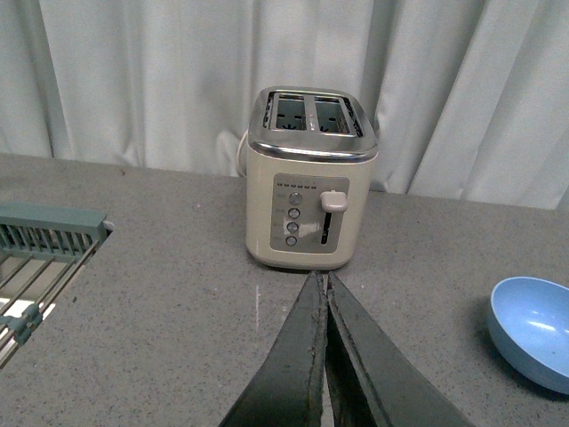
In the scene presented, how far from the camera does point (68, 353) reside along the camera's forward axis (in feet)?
1.193

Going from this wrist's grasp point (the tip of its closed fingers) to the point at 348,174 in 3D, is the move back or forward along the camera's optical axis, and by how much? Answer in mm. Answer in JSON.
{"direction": "forward", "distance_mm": 285}

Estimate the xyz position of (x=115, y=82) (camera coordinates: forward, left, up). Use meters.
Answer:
(0.624, 0.300, 0.242)

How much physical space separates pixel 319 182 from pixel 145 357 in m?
0.259

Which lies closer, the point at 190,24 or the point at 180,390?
the point at 180,390

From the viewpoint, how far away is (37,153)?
0.722 m

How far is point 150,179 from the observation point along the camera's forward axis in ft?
2.235

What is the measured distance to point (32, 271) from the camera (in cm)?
54.3

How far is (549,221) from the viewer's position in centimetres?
64.2

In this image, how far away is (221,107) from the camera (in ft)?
2.087

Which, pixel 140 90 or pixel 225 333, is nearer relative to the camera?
pixel 225 333

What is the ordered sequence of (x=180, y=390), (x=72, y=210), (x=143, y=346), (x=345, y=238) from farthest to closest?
(x=72, y=210) > (x=345, y=238) > (x=143, y=346) > (x=180, y=390)

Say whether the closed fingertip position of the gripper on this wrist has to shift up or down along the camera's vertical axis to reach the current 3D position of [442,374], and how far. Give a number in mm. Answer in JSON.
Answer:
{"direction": "down", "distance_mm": 145}

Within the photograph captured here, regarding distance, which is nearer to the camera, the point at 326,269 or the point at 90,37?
the point at 326,269

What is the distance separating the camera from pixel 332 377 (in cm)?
8.3

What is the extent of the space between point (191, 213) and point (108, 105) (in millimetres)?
263

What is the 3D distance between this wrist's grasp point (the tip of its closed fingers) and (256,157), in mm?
305

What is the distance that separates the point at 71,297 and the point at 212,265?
6.84 inches

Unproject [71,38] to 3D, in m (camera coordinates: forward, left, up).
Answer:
(0.569, 0.345, 0.292)

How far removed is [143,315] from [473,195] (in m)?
0.610

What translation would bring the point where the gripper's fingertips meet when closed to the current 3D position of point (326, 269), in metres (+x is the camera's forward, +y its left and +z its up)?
(0.373, -0.046, -0.049)

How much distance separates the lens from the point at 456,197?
26.77 inches

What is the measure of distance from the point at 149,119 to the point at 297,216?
0.404m

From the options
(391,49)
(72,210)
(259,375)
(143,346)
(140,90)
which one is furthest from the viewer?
(140,90)

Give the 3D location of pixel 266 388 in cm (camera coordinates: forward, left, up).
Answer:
(6.1, 0.3, -2.9)

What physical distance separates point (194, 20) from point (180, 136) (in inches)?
8.14

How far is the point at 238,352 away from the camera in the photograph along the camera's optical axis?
0.375 m
